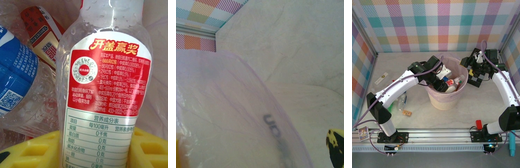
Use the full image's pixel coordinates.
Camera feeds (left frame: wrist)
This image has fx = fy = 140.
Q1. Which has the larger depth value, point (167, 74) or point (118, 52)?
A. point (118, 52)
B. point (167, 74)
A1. B

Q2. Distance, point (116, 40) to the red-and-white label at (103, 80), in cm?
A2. 1.9 centimeters

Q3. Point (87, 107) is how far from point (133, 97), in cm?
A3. 2.2 centimeters

